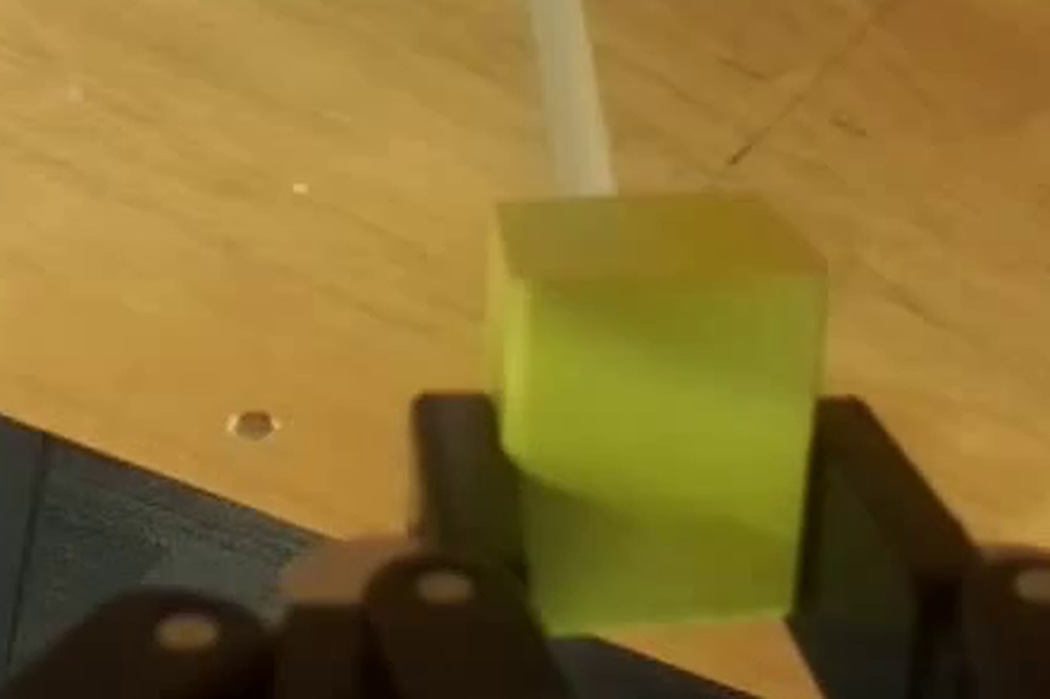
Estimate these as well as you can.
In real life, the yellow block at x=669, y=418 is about 0.040 m long.
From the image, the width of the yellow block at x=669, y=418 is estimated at 0.028 m.
